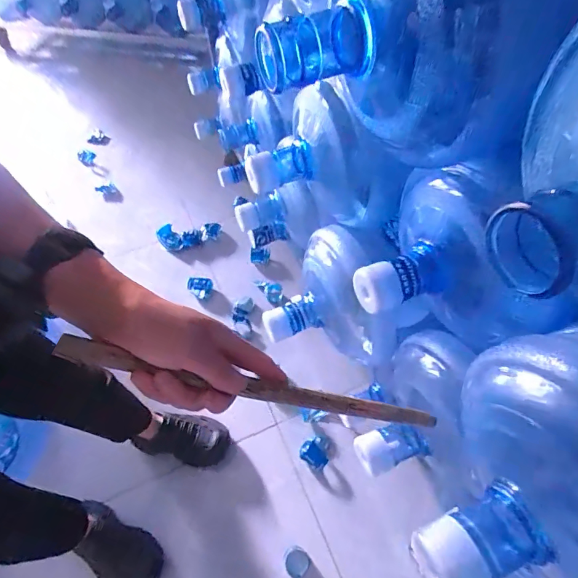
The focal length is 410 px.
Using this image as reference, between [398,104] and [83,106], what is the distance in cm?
241.6

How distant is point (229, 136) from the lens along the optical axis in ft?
3.694

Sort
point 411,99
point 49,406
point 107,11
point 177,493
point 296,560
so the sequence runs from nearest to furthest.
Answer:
point 411,99 → point 49,406 → point 296,560 → point 177,493 → point 107,11

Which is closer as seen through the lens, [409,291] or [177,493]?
[409,291]

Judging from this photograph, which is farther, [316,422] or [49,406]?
[316,422]

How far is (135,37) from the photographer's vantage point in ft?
6.764

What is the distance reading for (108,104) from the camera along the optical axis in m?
2.297

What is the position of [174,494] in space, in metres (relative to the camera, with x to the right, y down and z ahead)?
(-0.279, 0.499, 1.003)

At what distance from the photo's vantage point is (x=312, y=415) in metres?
1.085

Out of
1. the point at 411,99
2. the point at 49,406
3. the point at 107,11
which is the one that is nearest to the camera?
the point at 411,99

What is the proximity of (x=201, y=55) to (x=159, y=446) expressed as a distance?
63.93 inches

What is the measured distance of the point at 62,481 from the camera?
3.204 ft

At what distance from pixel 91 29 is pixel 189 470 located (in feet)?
7.355

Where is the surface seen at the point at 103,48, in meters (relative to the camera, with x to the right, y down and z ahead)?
(-0.981, -1.274, 2.181)

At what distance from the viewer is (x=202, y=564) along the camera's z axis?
0.922 metres

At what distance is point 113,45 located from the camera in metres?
2.145

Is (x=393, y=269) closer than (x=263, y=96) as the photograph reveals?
Yes

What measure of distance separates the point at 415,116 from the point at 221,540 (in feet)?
3.141

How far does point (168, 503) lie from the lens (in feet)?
3.251

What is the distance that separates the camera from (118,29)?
207.1 cm

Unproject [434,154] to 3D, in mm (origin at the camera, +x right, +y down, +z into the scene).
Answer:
(180, -167, 511)

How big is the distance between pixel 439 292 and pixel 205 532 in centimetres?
78.9
